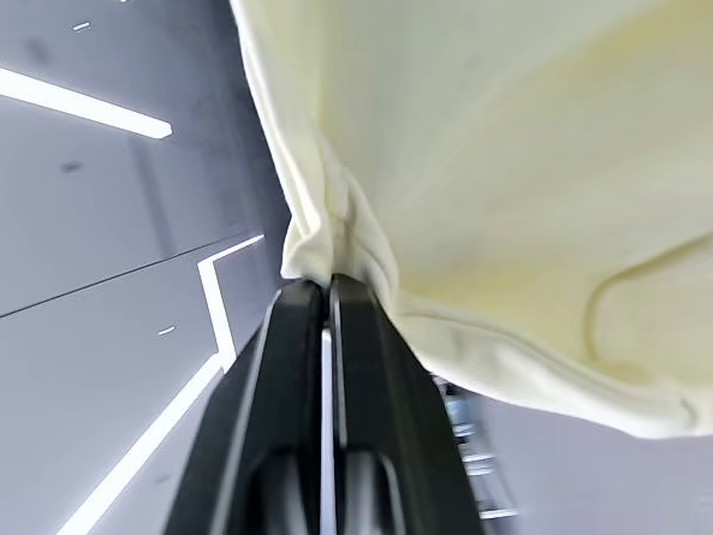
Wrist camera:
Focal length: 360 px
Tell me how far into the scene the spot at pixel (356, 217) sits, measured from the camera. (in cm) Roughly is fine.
It's roughly 9 centimetres from the lens.
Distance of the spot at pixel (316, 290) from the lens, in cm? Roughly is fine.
Estimated at 8 centimetres.
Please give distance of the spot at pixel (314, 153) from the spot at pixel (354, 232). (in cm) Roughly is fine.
About 2 centimetres apart.
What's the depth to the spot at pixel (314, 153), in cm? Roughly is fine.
Roughly 9 centimetres from the viewpoint.
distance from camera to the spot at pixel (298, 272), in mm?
85 millimetres or so.
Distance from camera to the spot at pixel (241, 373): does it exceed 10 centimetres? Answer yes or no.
No
